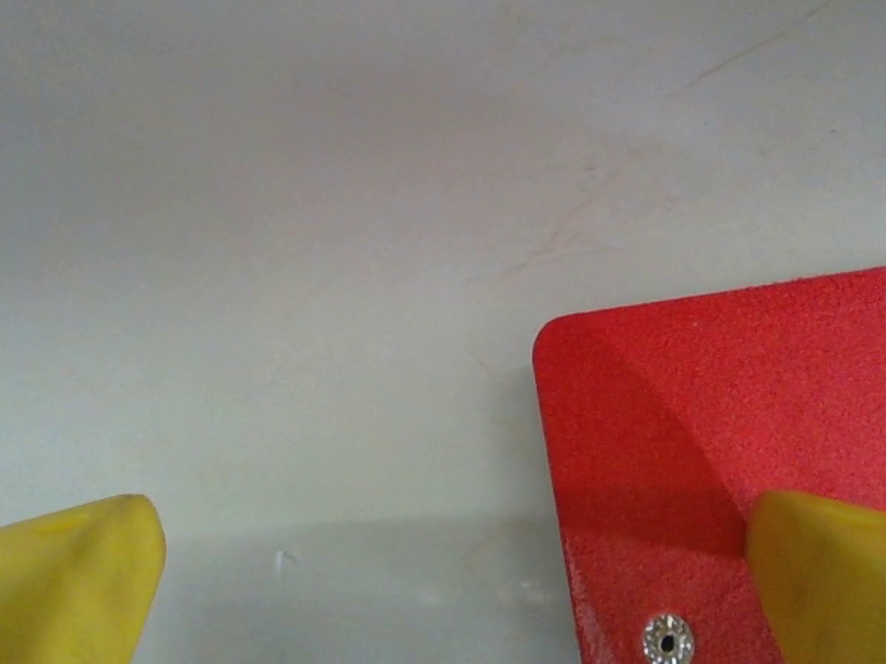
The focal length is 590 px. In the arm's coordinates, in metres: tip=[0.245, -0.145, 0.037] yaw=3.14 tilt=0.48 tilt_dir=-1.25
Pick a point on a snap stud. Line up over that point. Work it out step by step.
Snap stud: at (669, 639)
Where the gripper would land: (471, 481)
Offset right in the image ≈ 0.035 m
Offset up in the image ≈ -0.021 m
Image right, in the arm's axes = (cos(yaw), sin(yaw)) = (cos(3.14), sin(3.14)) = (-1.000, 0.002)
Image up, in the arm's axes = (-sin(yaw), cos(yaw)) = (-0.002, -1.000)
Move = offset right × image right + offset up × image up = 0.035 × (-1.000, 0.002) + (-0.021) × (-0.002, -1.000) = (-0.035, 0.021) m
Goal = tip + move = (0.245, -0.145) + (-0.035, 0.021) = (0.210, -0.124) m
Distance to move = √((-0.035)² + 0.021²) = 0.041 m
Lined up before the move (within 0.02 m)? 0.041 ≥ 0.02, so no
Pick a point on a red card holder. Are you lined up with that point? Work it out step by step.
Red card holder: at (739, 412)
Where the gripper would land: (471, 481)
Offset right in the image ≈ 0.047 m
Offset up in the image ≈ 0.016 m
Image right, in the arm's axes = (cos(yaw), sin(yaw)) = (cos(3.14), sin(3.14)) = (-1.000, 0.002)
Image up, in the arm's axes = (-sin(yaw), cos(yaw)) = (-0.002, -1.000)
Move = offset right × image right + offset up × image up = 0.047 × (-1.000, 0.002) + 0.016 × (-0.002, -1.000) = (-0.047, -0.016) m
Goal = tip + move = (0.245, -0.145) + (-0.047, -0.016) = (0.198, -0.161) m
Distance to move = √((-0.047)² + (-0.016)²) = 0.050 m
Lined up (within 0.02 m)? 0.050 ≥ 0.02, so no
